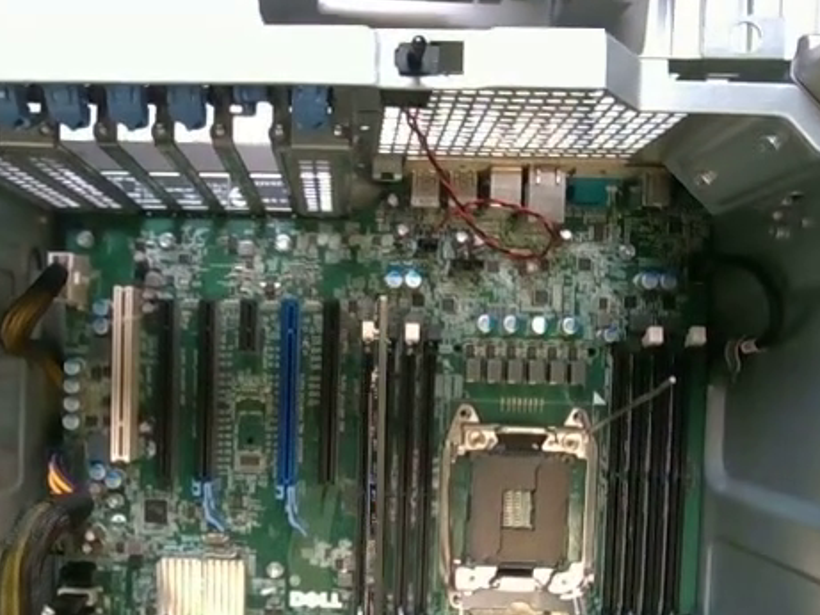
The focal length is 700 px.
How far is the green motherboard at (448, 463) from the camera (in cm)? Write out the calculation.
True size ≈ 31.0 cm
Opposite edges: (85, 468), (700, 460)
Size in pixels = √((700 - 85)² + (468 - 460)²) = 615 px
Depth = focal length × true size / size in pixels = 700 × 31.0 / 615 = 35.3 cm
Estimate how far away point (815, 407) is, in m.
0.27
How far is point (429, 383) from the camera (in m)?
0.35
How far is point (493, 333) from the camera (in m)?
0.35
